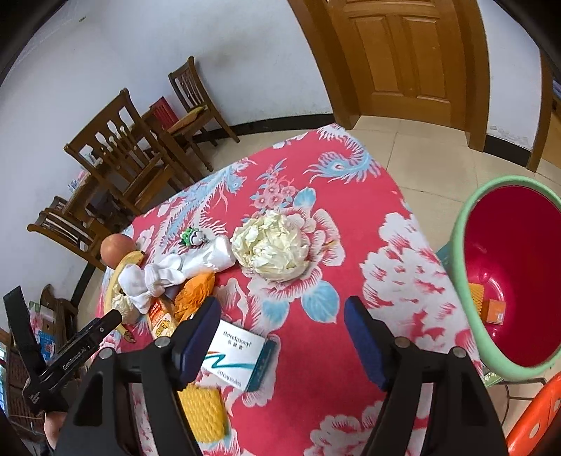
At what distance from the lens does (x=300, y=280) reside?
0.194 metres

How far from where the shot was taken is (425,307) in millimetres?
136

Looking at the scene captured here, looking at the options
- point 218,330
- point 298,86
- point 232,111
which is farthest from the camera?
point 232,111

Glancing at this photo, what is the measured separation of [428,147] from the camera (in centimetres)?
90.9

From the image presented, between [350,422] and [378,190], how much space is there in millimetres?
222

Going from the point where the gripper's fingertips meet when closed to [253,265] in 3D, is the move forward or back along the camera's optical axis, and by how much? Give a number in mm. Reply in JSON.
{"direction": "forward", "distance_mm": 49}

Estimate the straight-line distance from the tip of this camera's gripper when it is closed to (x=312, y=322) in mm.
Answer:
54

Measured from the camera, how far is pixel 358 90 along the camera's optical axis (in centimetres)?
111.3

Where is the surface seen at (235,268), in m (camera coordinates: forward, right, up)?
(0.231, -0.050, -0.027)

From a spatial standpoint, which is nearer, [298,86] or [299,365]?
[299,365]

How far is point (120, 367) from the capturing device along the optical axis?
2.30 inches

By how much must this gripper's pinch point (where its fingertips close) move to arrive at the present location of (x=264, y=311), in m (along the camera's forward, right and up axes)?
(0.061, -0.017, -0.025)

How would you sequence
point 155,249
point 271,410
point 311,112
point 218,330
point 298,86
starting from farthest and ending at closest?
point 311,112 → point 298,86 → point 155,249 → point 218,330 → point 271,410

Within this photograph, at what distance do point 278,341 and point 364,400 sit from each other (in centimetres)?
8.8

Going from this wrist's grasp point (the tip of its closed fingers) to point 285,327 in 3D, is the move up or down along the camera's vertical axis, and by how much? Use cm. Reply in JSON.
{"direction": "down", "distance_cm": 3.4}

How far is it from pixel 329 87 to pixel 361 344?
137.4cm

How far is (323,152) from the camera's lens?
0.948 feet

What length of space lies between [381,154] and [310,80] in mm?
641

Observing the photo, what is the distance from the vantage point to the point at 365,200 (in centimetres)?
21.5

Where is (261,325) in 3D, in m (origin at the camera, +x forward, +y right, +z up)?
(0.183, -0.018, -0.073)

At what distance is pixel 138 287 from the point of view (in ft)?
0.664

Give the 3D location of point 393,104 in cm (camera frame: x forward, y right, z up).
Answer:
(105.2, 73.6, 91.2)

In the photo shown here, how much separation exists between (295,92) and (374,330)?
59.65 inches

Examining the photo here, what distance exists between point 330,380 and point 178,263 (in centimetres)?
20.5

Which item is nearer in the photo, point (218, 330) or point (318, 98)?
point (218, 330)

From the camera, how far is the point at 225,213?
0.294 meters

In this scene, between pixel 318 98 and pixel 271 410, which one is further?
pixel 318 98
